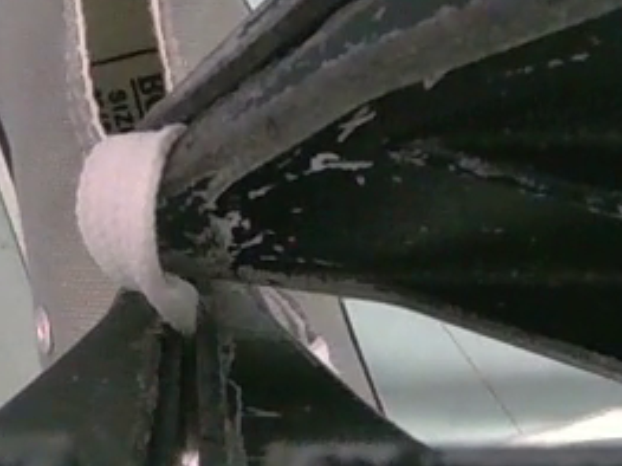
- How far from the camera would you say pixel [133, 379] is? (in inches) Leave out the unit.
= 3.6
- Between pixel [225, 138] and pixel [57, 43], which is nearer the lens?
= pixel [225, 138]
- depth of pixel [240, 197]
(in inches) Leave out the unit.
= 3.7
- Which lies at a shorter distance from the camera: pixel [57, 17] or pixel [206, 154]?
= pixel [206, 154]
